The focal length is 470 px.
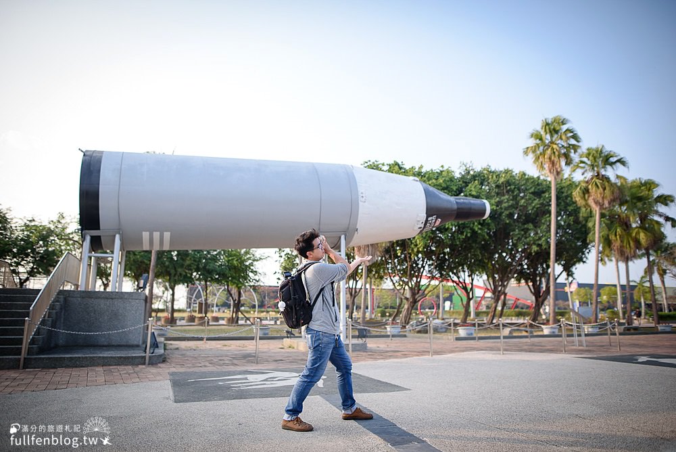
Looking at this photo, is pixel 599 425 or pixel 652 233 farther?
pixel 652 233

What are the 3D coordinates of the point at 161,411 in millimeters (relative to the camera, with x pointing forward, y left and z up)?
(4684, 1766, -1854)

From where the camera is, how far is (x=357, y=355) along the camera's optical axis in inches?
465

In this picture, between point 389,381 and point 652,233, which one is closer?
point 389,381

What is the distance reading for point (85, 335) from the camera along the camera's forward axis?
31.8 ft

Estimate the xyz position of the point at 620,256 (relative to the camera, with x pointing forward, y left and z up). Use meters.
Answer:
(33.62, -20.31, -2.21)

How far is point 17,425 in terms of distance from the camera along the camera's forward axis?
159 inches

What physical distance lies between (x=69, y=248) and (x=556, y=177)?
27921 mm

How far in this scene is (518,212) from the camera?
29.2 m

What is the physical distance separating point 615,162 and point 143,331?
27.8 metres

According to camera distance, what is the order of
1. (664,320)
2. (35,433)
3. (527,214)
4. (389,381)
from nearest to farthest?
(35,433) < (389,381) < (527,214) < (664,320)

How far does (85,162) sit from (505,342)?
15971 mm

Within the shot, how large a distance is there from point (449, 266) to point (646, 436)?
27258 mm

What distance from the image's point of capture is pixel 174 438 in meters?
3.71

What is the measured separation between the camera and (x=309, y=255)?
14.4ft

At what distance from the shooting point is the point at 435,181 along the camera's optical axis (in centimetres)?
2667

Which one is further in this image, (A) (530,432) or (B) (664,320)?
(B) (664,320)

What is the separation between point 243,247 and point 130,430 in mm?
7417

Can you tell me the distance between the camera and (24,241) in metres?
23.6

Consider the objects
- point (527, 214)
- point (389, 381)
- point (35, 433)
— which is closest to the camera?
point (35, 433)

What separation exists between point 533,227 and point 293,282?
88.8ft

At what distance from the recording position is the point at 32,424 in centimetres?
409

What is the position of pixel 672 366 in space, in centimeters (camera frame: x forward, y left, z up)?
(890, -637, -267)
